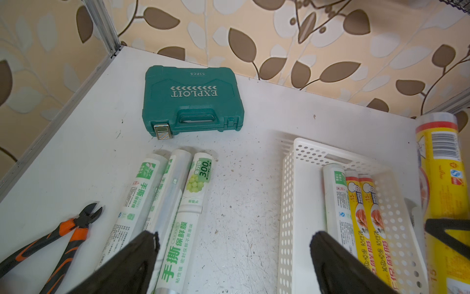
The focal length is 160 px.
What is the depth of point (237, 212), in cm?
35.9
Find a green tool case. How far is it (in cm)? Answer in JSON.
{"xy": [191, 98], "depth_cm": 41.3}
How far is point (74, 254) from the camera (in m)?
0.274
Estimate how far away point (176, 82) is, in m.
0.434
